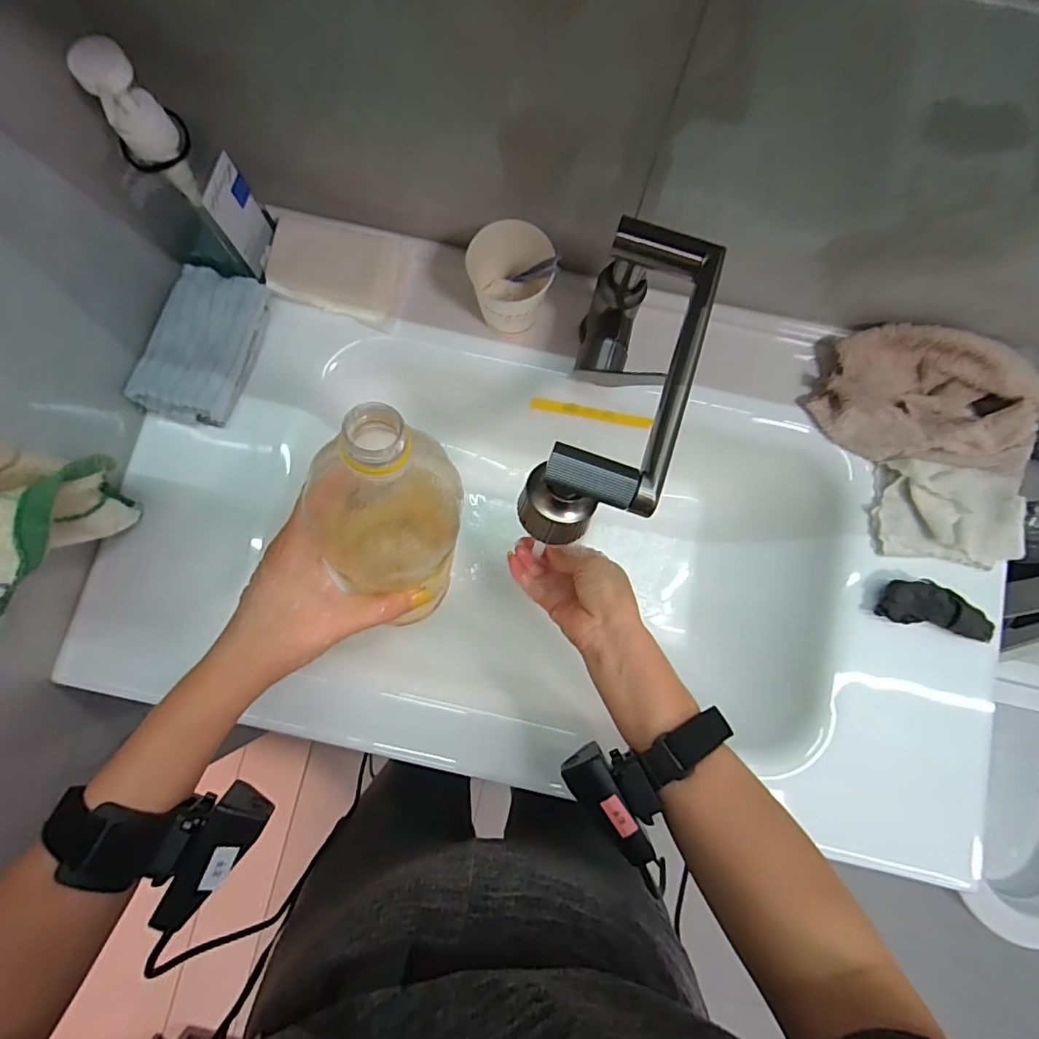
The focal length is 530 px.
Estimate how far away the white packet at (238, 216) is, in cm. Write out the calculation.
Endpoints: (221, 152), (263, 280)
Physical size ~ 11.4 cm
Size in the image = sqrt((263 - 221)**2 + (280 - 152)**2) = 135 px
Depth = focal length * physical size / size in the image = 530 * 11.4 / 135 = 44.8 cm
